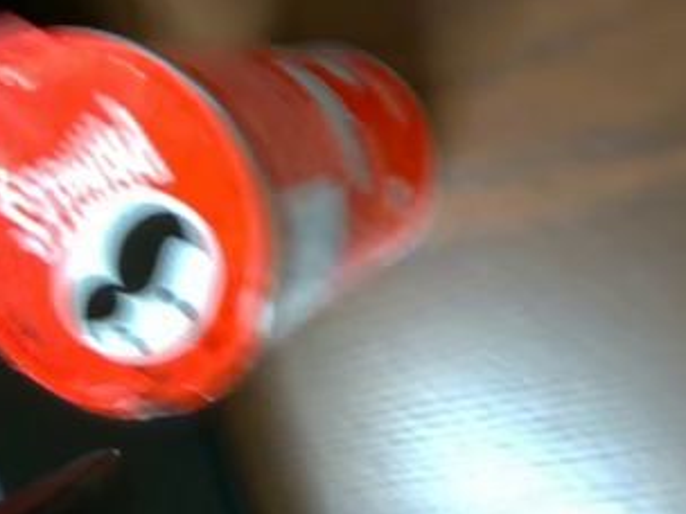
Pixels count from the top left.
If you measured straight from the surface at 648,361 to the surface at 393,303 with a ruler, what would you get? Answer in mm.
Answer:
80mm
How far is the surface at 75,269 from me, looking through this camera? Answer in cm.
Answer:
15.0cm
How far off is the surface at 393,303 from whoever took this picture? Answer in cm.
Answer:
23.3cm
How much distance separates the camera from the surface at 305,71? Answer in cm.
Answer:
16.8cm
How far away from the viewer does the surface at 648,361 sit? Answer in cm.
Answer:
20.4cm
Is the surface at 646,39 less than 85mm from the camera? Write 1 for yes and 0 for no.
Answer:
0
